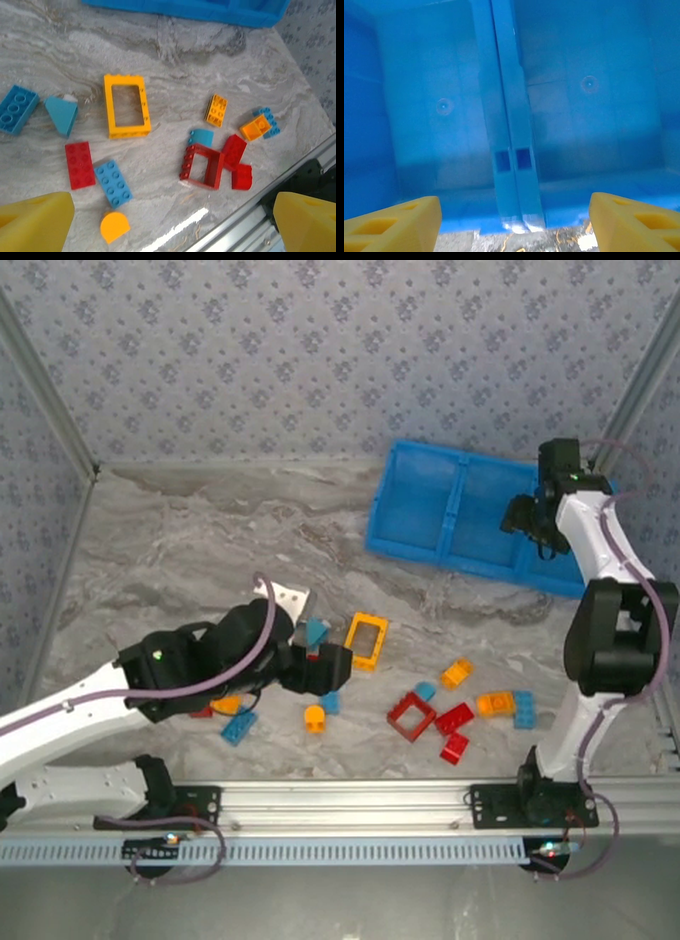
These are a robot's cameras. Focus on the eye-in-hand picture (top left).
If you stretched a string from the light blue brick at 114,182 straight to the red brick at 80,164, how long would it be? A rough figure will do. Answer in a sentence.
It's about 5 centimetres.
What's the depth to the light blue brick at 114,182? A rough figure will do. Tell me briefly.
Estimated at 29 centimetres.
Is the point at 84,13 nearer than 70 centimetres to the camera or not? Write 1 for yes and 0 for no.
1
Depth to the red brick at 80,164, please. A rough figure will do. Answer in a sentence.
The depth is 28 centimetres.
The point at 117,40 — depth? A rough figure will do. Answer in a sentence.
It's about 39 centimetres away.
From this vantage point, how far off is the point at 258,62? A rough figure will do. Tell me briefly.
Around 51 centimetres.
